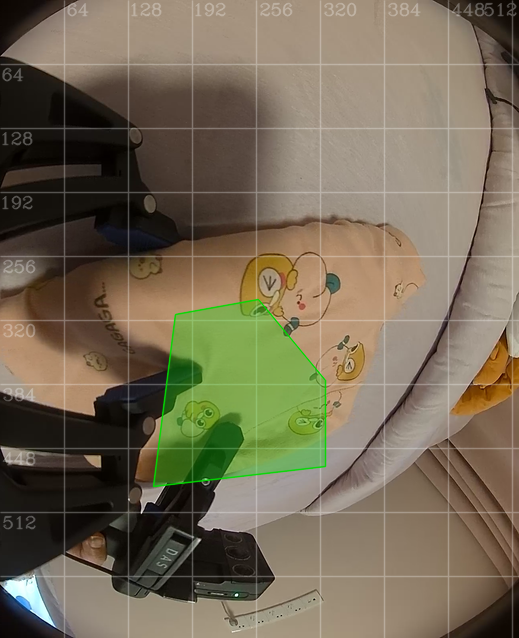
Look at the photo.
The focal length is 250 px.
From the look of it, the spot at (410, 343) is 24.0 centimeters from the camera.
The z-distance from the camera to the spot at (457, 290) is 23.3 centimeters.
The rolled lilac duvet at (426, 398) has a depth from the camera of 28.2 centimeters.
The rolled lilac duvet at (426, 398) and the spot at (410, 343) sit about 12.2 centimeters from each other.
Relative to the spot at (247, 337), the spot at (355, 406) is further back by 15.1 centimeters.
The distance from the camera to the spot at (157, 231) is 8.0 centimeters.
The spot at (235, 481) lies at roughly 26.6 centimeters from the camera.
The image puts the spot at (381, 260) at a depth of 12.0 centimeters.
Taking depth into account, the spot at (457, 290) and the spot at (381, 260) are 21.8 centimeters apart.
